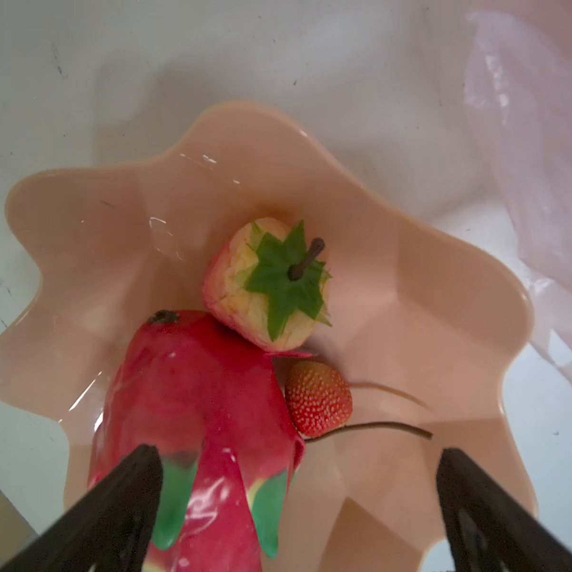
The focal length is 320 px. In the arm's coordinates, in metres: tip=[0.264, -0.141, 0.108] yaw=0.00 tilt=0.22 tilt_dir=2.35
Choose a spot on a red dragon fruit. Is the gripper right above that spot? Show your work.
Red dragon fruit: pixel (199, 397)
Spot straight below the gripper: (325, 327)
Error right in the picture ≈ -0.042 m
Error up in the picture ≈ 0.002 m
Picture right, in the arm's axes = (cos(yaw), sin(yaw)) = (cos(0.00), sin(0.00)) = (1.000, 0.000)
Picture up, in the arm's axes = (-sin(yaw), cos(yaw)) = (0.000, 1.000)
Move = error right * picture right + error up * picture up = -0.042 * (1.000, 0.000) + 0.002 * (0.000, 1.000) = (-0.042, 0.002) m
New position = tip + move = (0.264, -0.141) + (-0.042, 0.002) = (0.222, -0.139) m
Distance to move = sqrt((-0.042)^2 + 0.002^2) = 0.042 m
Lined up (within 0.02 m)? 0.042 >= 0.02, so no
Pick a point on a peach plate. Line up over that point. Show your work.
Peach plate: pixel (413, 307)
Spot straight below the gripper: (325, 327)
Error right in the picture ≈ 0.042 m
Error up in the picture ≈ 0.023 m
Picture right, in the arm's axes = (cos(yaw), sin(yaw)) = (cos(0.00), sin(0.00)) = (1.000, 0.000)
Picture up, in the arm's axes = (-sin(yaw), cos(yaw)) = (0.000, 1.000)
Move = error right * picture right + error up * picture up = 0.042 * (1.000, 0.000) + 0.023 * (0.000, 1.000) = (0.042, 0.023) m
New position = tip + move = (0.264, -0.141) + (0.042, 0.023) = (0.306, -0.118) m
Distance to move = sqrt(0.042^2 + 0.023^2) = 0.048 m
Lined up before moving (within 0.02 m)? 0.048 >= 0.02, so no
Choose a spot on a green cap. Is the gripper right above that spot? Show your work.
Green cap: pixel (269, 282)
Spot straight below the gripper: (325, 327)
Error right in the picture ≈ -0.017 m
Error up in the picture ≈ 0.042 m
Picture right, in the arm's axes = (cos(yaw), sin(yaw)) = (cos(0.00), sin(0.00)) = (1.000, 0.000)
Picture up, in the arm's axes = (-sin(yaw), cos(yaw)) = (0.000, 1.000)
Move = error right * picture right + error up * picture up = -0.017 * (1.000, 0.000) + 0.042 * (0.000, 1.000) = (-0.017, 0.042) m
New position = tip + move = (0.264, -0.141) + (-0.017, 0.042) = (0.247, -0.099) m
Distance to move = sqrt((-0.017)^2 + 0.042^2) = 0.045 m
Lined up (within 0.02 m)? 0.045 >= 0.02, so no
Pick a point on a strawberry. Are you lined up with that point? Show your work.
Strawberry: pixel (317, 398)
Spot straight below the gripper: (325, 327)
Error right in the picture ≈ -0.001 m
Error up in the picture ≈ -0.026 m
Picture right, in the arm's axes = (cos(yaw), sin(yaw)) = (cos(0.00), sin(0.00)) = (1.000, 0.000)
Picture up, in the arm's axes = (-sin(yaw), cos(yaw)) = (0.000, 1.000)
Move = error right * picture right + error up * picture up = -0.001 * (1.000, 0.000) + (-0.026) * (0.000, 1.000) = (-0.001, -0.026) m
New position = tip + move = (0.264, -0.141) + (-0.001, -0.026) = (0.263, -0.167) m
Distance to move = sqrt((-0.001)^2 + (-0.026)^2) = 0.026 m
Lined up (within 0.02 m)? 0.026 >= 0.02, so no
